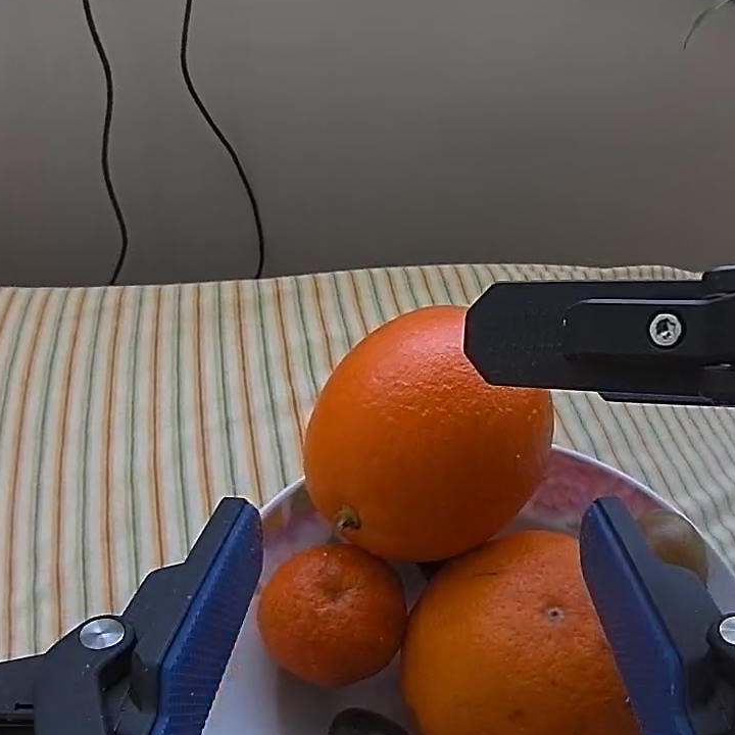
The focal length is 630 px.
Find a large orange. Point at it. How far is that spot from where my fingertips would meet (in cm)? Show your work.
Where the fingertips would meet: at (421, 509), depth ≈ 13.1 cm
Large orange: at (425, 457), depth ≈ 14.5 cm
Ahead = object depth − fingertip depth = 14.5 − 13.1 = 1.4 cm
Right of the fingertips ≈ 0.1 cm
Down from the fingertips ≈ -0.9 cm
Total distance = √(ahead² + right² + down²) = √(1.4² + 0.1² + (-0.9)²) = 1.7 cm
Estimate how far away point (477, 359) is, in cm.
11.5
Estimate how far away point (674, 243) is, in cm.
59.2
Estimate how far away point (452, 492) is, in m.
0.15
